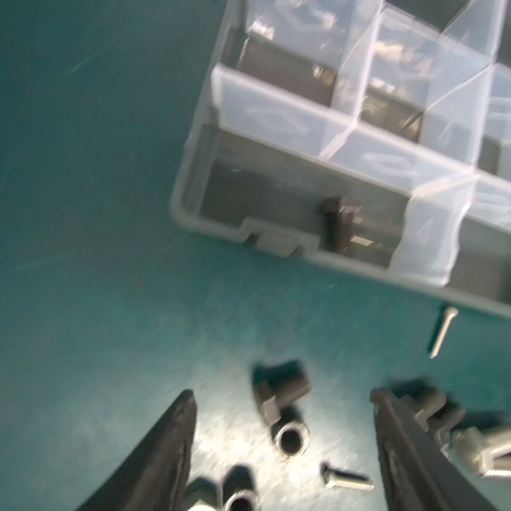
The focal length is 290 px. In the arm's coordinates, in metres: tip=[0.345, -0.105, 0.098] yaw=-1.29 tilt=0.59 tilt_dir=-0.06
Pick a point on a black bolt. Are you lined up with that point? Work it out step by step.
Black bolt: at (279, 392)
Going straight down, the gripper lands at: (249, 346)
Error right in the image ≈ 0.017 m
Error up in the image ≈ -0.024 m
Image right, in the arm's axes = (cos(yaw), sin(yaw)) = (cos(-1.29), sin(-1.29)) = (0.277, -0.961)
Image up, in the arm's axes = (-sin(yaw), cos(yaw)) = (0.961, 0.277)
Move = error right × image right + error up × image up = 0.017 × (0.277, -0.961) + (-0.024) × (0.961, 0.277) = (-0.018, -0.023) m
Goal = tip + move = (0.345, -0.105) + (-0.018, -0.023) = (0.327, -0.128) m
Distance to move = √((-0.018)² + (-0.023)²) = 0.029 m
Lined up (within 0.02 m)? 0.029 ≥ 0.02, so no
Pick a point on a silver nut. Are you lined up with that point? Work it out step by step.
Silver nut: at (292, 437)
Going straight down, the gripper lands at: (249, 346)
Error right in the image ≈ 0.027 m
Error up in the image ≈ -0.052 m
Image right, in the arm's axes = (cos(yaw), sin(yaw)) = (cos(-1.29), sin(-1.29)) = (0.277, -0.961)
Image up, in the arm's axes = (-sin(yaw), cos(yaw)) = (0.961, 0.277)
Move = error right × image right + error up × image up = 0.027 × (0.277, -0.961) + (-0.052) × (0.961, 0.277) = (-0.042, -0.040) m
Goal = tip + move = (0.345, -0.105) + (-0.042, -0.040) = (0.303, -0.145) m
Distance to move = √((-0.042)² + (-0.040)²) = 0.058 m
Lined up (within 0.02 m)? 0.058 ≥ 0.02, so no
